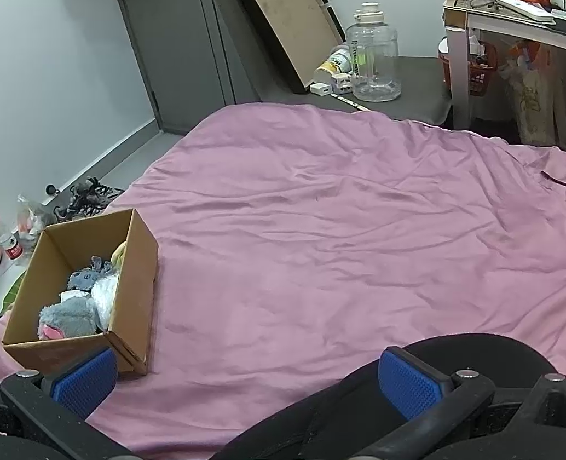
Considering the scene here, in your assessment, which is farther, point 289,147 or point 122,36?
point 122,36

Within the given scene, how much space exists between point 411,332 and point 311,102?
0.673 metres

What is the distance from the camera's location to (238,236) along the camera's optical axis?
1.844 ft

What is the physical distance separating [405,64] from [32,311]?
1.042 metres

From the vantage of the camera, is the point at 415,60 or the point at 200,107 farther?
the point at 200,107

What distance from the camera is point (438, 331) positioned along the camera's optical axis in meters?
0.395

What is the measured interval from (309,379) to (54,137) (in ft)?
4.874

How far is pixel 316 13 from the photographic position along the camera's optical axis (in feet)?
3.524

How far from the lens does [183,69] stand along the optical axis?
1585 millimetres

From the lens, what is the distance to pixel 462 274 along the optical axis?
1.460 ft

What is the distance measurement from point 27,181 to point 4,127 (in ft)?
0.777

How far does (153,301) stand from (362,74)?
668 mm

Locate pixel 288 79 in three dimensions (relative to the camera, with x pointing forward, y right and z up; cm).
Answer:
(96.8, 1.8, 37.3)

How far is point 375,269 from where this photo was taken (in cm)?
47.2

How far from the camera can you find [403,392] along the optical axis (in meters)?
0.107

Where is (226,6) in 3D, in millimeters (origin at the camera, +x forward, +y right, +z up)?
(843, -120, 520)

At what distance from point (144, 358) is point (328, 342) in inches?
7.83

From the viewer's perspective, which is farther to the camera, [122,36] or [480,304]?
[122,36]

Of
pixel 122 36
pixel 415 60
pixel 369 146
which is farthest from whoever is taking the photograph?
pixel 122 36

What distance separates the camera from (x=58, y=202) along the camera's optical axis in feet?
4.573

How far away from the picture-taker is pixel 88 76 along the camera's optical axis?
147.4cm

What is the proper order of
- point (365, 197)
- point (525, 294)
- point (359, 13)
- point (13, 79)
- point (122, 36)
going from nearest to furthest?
point (525, 294) → point (365, 197) → point (359, 13) → point (13, 79) → point (122, 36)

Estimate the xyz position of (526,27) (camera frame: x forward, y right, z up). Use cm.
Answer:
(52.2, 40.4, 33.1)
